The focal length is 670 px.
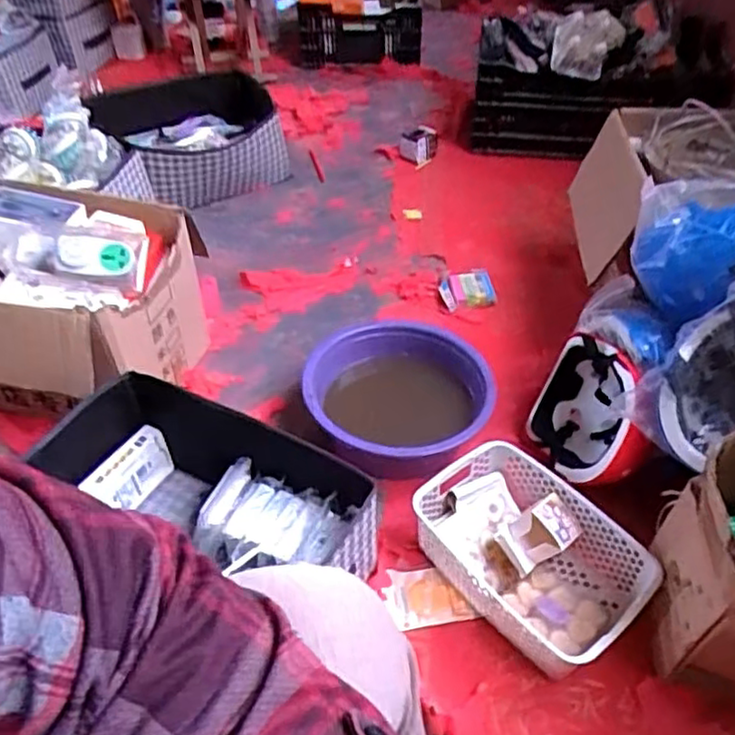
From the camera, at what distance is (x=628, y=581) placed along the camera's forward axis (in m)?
0.876

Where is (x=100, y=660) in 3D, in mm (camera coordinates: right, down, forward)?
(-105, 115, 265)

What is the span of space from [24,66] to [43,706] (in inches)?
92.27

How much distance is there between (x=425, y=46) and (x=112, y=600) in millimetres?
2273

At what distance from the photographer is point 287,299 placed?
145.1 centimetres

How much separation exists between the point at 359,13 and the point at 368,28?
52 mm

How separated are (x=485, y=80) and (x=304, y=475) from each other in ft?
4.016

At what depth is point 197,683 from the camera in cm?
28.6

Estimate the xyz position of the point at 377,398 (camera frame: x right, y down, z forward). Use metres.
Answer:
(0.018, 0.055, 1.191)

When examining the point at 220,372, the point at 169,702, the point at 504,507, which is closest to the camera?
the point at 169,702

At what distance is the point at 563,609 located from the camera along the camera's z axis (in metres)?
0.845

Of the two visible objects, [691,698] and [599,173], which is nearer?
[691,698]

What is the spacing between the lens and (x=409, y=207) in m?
1.679

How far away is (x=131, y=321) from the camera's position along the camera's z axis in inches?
40.26

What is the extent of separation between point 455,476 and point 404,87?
1624mm

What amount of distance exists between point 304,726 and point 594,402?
88.3 cm

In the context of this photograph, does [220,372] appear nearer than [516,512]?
No

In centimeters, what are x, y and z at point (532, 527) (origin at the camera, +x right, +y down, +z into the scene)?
(22.3, 21.6, 89.4)

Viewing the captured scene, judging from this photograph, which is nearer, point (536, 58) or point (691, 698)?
point (691, 698)

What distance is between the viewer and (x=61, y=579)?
10.35 inches

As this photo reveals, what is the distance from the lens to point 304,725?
280mm

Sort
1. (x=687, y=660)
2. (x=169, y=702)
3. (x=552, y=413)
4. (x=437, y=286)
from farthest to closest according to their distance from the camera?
(x=437, y=286)
(x=552, y=413)
(x=687, y=660)
(x=169, y=702)

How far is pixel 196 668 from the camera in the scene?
289 millimetres
